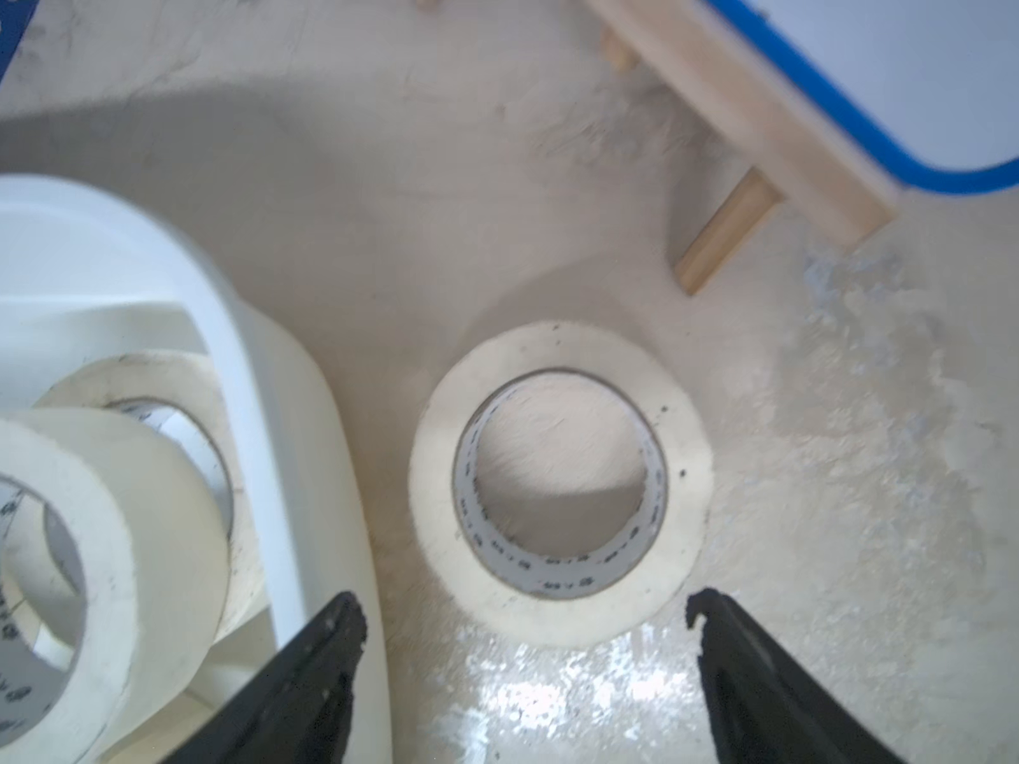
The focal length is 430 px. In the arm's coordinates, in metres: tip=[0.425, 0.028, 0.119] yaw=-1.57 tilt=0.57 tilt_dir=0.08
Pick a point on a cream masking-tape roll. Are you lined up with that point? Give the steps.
Cream masking-tape roll: at (158, 383)
Spot straight below the gripper: (546, 522)
Offset right in the picture: about -0.155 m
Offset up in the picture: about 0.055 m
Picture right, in the arm's axes = (cos(yaw), sin(yaw)) = (cos(-1.57), sin(-1.57)) = (0.001, -1.000)
Picture up, in the arm's axes = (-sin(yaw), cos(yaw)) = (1.000, 0.001)
Move = offset right * picture right + offset up * picture up = -0.155 * (0.001, -1.000) + 0.055 * (1.000, 0.001) = (0.055, 0.155) m
Goal = tip + move = (0.425, 0.028) + (0.055, 0.155) = (0.480, 0.183) m
Length of the move = sqrt(0.055^2 + 0.155^2) = 0.164 m
Lined up (within 0.02 m)? 0.164 >= 0.02, so no
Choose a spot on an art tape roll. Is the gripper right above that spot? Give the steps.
Art tape roll: at (549, 600)
Spot straight below the gripper: (546, 522)
Offset right in the picture: about 0.002 m
Offset up in the picture: about -0.020 m
Picture right, in the arm's axes = (cos(yaw), sin(yaw)) = (cos(-1.57), sin(-1.57)) = (0.001, -1.000)
Picture up, in the arm's axes = (-sin(yaw), cos(yaw)) = (1.000, 0.001)
Move = offset right * picture right + offset up * picture up = 0.002 * (0.001, -1.000) + (-0.020) * (1.000, 0.001) = (-0.020, -0.002) m
Goal = tip + move = (0.425, 0.028) + (-0.020, -0.002) = (0.405, 0.026) m
Length of the move = sqrt((-0.020)^2 + (-0.002)^2) = 0.02010 m
Lined up (within 0.02 m)? 0.02010 >= 0.02, so no
